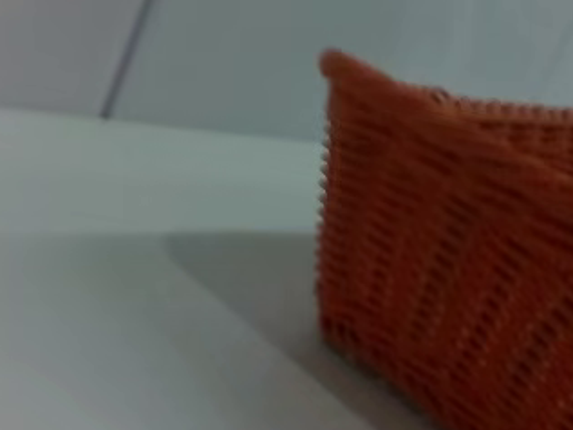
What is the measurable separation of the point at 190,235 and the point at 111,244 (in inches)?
2.26

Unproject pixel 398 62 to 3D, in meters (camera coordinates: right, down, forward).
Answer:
(0.075, -0.102, 0.739)

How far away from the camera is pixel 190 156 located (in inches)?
26.10

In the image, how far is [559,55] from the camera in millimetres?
835

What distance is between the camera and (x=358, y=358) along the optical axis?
498 mm

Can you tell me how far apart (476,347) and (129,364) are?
0.137 meters

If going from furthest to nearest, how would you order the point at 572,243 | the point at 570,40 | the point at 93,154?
1. the point at 570,40
2. the point at 93,154
3. the point at 572,243

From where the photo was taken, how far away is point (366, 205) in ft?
1.520

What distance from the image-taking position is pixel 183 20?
0.621m

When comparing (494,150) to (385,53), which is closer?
(494,150)

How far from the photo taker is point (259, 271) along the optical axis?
1.811 feet

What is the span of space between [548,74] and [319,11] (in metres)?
0.246

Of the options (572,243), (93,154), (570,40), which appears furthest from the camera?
(570,40)

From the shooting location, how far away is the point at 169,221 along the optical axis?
1.841ft

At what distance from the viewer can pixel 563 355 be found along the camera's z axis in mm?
414

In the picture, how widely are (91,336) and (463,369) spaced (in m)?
0.150

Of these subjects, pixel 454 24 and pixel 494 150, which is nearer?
pixel 494 150

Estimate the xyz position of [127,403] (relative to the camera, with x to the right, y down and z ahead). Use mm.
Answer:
(-57, 68, 396)

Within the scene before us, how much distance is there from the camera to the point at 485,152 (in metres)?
0.410

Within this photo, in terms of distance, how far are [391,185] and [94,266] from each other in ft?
0.444

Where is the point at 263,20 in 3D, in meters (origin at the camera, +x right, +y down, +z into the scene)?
(-0.014, -0.116, 0.653)

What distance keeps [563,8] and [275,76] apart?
246 mm

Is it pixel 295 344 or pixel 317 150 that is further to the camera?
pixel 317 150
